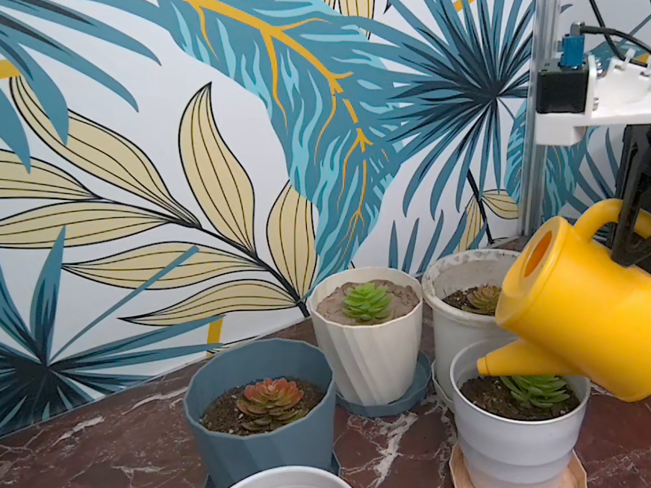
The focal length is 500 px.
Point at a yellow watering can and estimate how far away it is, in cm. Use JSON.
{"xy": [602, 322], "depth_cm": 36.4}
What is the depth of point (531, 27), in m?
0.95
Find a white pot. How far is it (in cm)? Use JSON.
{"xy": [517, 453], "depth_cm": 43.9}
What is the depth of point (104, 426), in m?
0.60
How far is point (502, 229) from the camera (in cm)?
107.8
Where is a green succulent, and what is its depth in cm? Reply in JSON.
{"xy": [543, 394], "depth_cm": 47.6}
